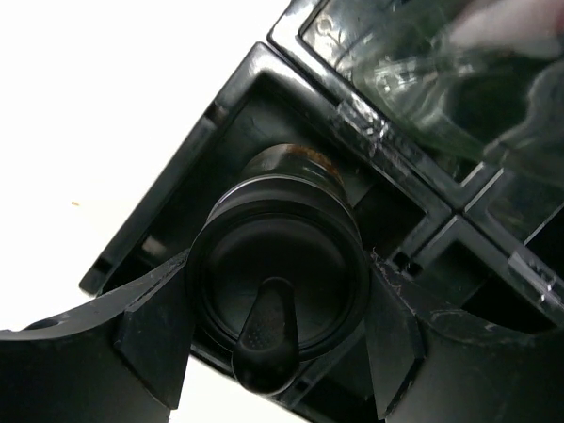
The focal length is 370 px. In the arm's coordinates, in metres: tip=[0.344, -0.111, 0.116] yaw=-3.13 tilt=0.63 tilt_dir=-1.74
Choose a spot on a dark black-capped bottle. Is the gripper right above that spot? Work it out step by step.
Dark black-capped bottle: at (278, 280)
Going straight down, the gripper lands at: (280, 258)
Gap right in the picture ≈ -0.004 m
Gap up in the picture ≈ 0.006 m (measured parallel to the ground, though from here the point appears below the landing spot)
Picture right, in the arm's axes = (cos(yaw), sin(yaw)) = (cos(-3.13), sin(-3.13)) = (-1.000, -0.012)
Picture up, in the arm's axes = (-sin(yaw), cos(yaw)) = (0.012, -1.000)
Move = gap right × picture right + gap up × picture up = -0.004 × (-1.000, -0.012) + 0.006 × (0.012, -1.000) = (0.004, -0.006) m
New position = tip + move = (0.344, -0.111) + (0.004, -0.006) = (0.348, -0.117) m
Length of the move = √(0.004² + (-0.006)²) = 0.007 m
Lined up (within 0.02 m)? 0.007 < 0.02, so yes
